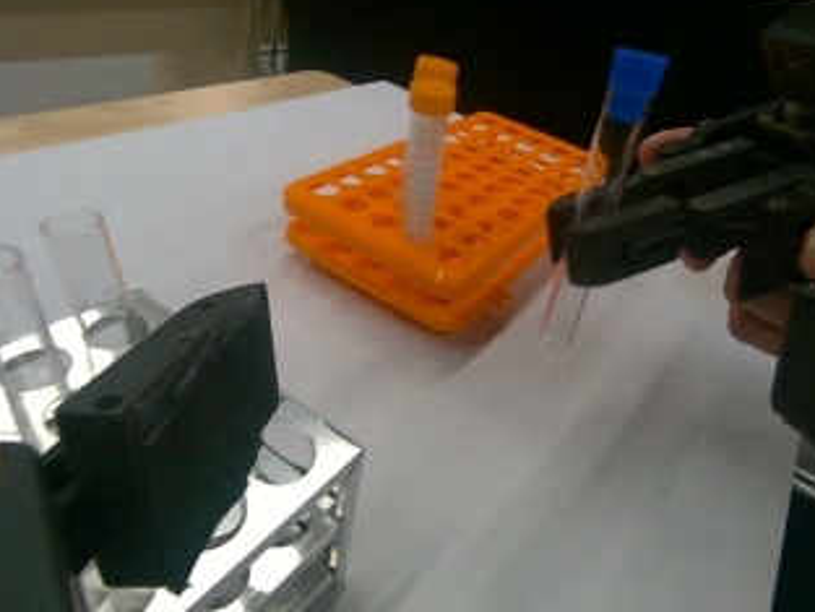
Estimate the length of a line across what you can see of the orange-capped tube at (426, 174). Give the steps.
Actual span ≈ 9.1 cm
Edges: (421, 241), (435, 59)
Span in the image = √((435 - 421)² + (241 - 59)²) = 183 px
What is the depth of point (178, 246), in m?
0.33
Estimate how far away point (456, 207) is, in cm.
34.1
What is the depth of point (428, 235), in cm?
29.5
